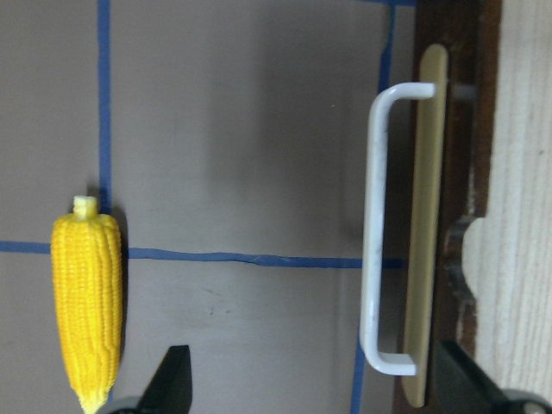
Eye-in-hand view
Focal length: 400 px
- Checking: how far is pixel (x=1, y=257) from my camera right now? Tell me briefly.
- Roughly 13.8 inches from the viewpoint.
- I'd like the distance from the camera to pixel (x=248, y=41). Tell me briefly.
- Looks like 13.5 inches.
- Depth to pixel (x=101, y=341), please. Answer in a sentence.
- I'd say 12.9 inches.
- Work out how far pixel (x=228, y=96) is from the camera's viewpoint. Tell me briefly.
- Estimated at 13.7 inches.
